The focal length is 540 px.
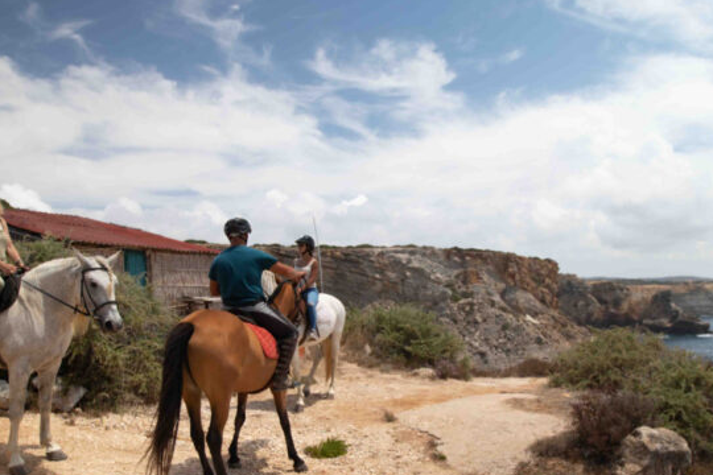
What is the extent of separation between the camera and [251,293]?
18.7 feet

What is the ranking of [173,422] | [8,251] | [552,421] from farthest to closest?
[552,421] > [8,251] > [173,422]

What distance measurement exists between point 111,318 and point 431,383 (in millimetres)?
9280

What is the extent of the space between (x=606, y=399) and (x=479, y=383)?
5.91 meters

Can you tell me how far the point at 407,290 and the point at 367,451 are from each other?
45.9 ft

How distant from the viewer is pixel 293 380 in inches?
411

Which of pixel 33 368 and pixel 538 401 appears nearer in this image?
pixel 33 368

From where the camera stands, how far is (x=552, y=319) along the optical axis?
23.5 meters

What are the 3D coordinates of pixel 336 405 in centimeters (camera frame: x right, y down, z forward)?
(-35, 314, 966)

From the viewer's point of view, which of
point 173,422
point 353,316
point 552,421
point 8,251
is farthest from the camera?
point 353,316

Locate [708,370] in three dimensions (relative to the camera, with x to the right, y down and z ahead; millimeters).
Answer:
(6141, 2332, 8843)

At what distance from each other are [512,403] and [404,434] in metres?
2.71

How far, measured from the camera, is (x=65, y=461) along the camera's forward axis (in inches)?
222

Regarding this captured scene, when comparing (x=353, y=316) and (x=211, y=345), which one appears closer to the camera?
(x=211, y=345)

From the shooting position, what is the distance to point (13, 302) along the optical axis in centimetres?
543

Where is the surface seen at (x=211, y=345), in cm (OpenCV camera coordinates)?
(-130, 102, 495)

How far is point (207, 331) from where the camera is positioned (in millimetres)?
5016

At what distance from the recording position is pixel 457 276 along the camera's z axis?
21.9 m

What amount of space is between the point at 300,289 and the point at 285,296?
362 mm

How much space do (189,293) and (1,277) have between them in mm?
13545

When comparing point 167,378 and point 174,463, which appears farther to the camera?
point 174,463

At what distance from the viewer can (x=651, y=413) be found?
24.8 feet

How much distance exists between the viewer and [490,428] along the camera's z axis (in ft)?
27.0
